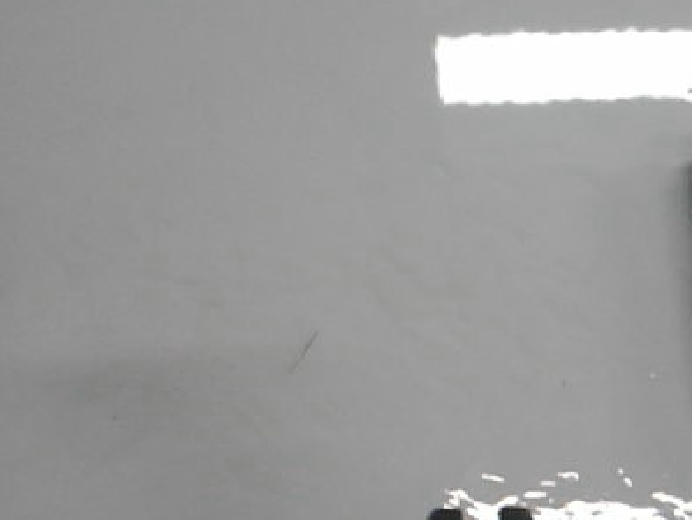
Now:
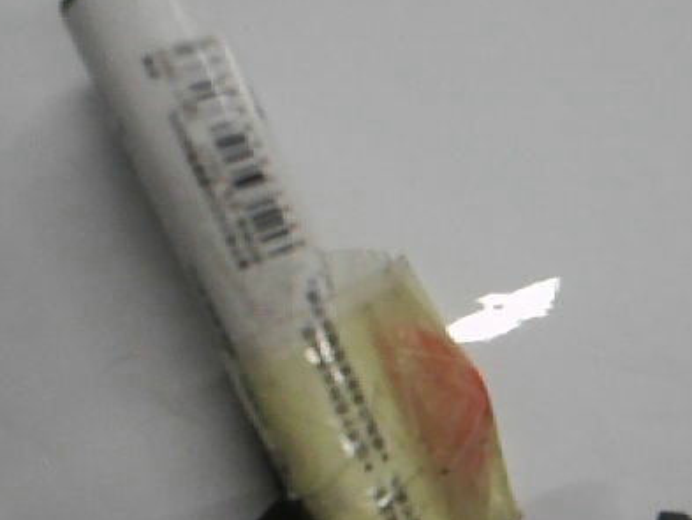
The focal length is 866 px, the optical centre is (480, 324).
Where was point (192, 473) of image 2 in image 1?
[688, 300]
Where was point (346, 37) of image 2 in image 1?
out of view
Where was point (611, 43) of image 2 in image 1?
out of view
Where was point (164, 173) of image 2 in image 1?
out of view
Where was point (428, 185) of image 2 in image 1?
out of view
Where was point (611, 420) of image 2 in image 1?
out of view
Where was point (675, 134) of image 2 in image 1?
out of view
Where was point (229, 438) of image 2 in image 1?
out of view
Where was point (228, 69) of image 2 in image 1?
out of view
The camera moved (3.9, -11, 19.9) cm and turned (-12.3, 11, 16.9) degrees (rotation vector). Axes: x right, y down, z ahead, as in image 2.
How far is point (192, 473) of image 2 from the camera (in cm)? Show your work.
Same point in image 1: (688, 300)
Lens distortion: small
With the camera's turn undone = (688, 300) rotated by (12.3, -11, -16.9) degrees = (480, 79)
Disparity in y = 79 - 473 = -394 px
Pixels from centre = 79 - 324 = -245 px
Depth = (focal length * move down - pixels from centre * move ahead) / disparity = (866 * (-11) - (-245) * 19.9) / (-394) = (-9526 - (-4875.5)) / (-394) = -4650.5 / (-394) = 11.8 cm
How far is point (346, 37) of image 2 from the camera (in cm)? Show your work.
Same point in image 1: out of view, so can't triangulate
Estimated depth ~ 12.2 cm
